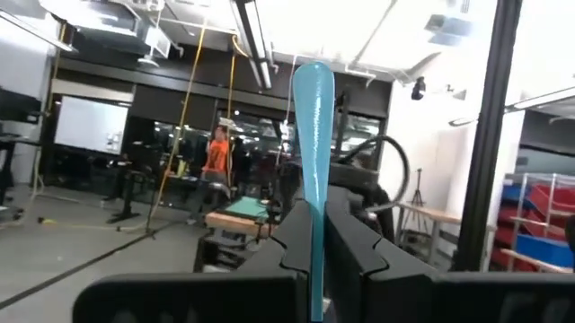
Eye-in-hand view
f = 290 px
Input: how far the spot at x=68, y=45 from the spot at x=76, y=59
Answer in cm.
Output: 35.1
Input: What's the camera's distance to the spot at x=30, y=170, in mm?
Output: 4055
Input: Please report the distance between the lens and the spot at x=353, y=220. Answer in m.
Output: 0.088
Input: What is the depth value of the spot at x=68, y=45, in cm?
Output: 412.0
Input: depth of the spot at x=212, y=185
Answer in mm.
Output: 3685
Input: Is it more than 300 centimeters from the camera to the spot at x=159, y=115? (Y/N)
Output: Y
